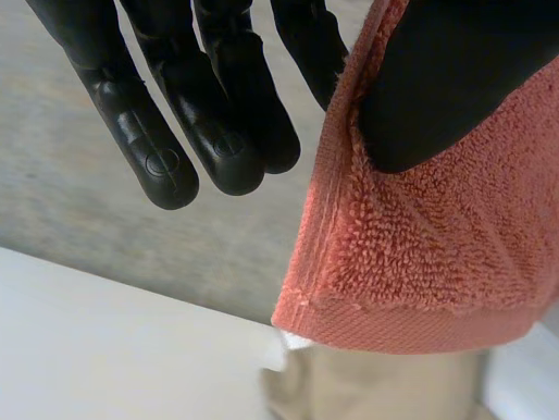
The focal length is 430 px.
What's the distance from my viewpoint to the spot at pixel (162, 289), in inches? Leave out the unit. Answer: 29.4
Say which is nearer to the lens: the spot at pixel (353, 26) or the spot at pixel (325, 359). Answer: spot at pixel (325, 359)
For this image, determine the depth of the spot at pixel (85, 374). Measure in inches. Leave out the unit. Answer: 19.6
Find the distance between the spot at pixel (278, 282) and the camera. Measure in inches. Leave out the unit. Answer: 31.4
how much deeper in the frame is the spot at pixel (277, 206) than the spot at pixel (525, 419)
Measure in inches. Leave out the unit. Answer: 18.0
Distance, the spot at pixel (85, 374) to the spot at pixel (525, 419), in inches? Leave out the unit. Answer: 17.6
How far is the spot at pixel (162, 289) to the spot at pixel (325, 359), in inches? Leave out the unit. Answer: 15.6
